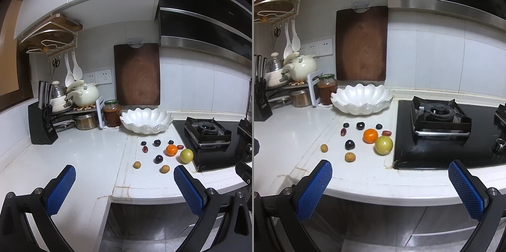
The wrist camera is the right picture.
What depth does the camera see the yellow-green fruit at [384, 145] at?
36 cm

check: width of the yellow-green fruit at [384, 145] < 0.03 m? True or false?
false

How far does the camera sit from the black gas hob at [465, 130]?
44 cm

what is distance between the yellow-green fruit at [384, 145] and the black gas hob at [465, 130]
28 cm

